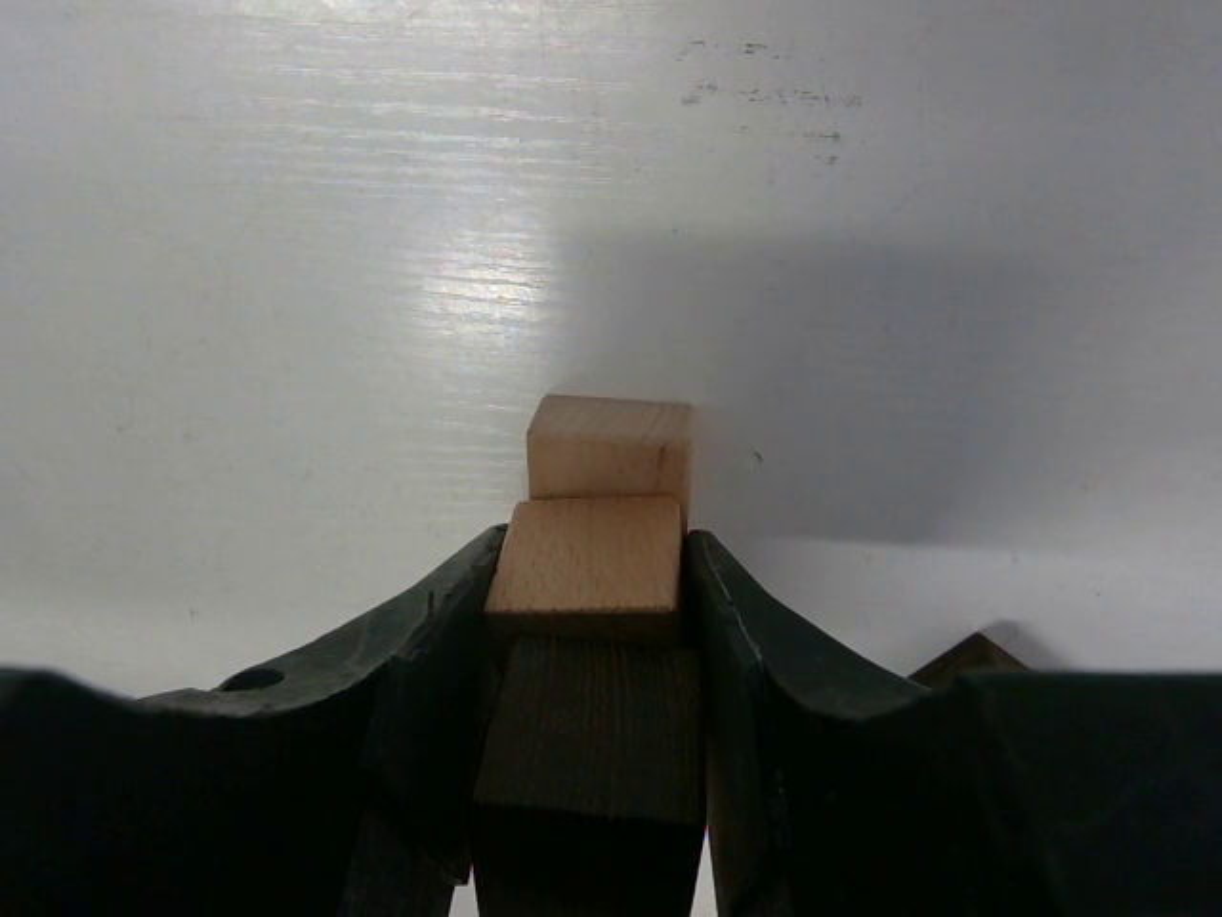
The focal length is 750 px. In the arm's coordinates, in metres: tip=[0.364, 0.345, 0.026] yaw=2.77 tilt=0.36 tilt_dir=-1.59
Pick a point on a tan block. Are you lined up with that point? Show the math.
Tan block: pixel (587, 560)
Spot straight below the gripper: (599, 547)
Error right in the picture ≈ 0.001 m
Error up in the picture ≈ 0.011 m
Picture right, in the arm's axes = (cos(yaw), sin(yaw)) = (cos(2.77), sin(2.77)) = (-0.932, 0.363)
Picture up, in the arm's axes = (-sin(yaw), cos(yaw)) = (-0.363, -0.932)
Move = error right × picture right + error up × picture up = 0.001 × (-0.932, 0.363) + 0.011 × (-0.363, -0.932) = (-0.005, -0.010) m
Goal = tip + move = (0.364, 0.345) + (-0.005, -0.010) = (0.359, 0.335) m
Distance to move = √((-0.005)² + (-0.010)²) = 0.011 m
Lined up (within 0.02 m)? 0.011 < 0.02, so yes
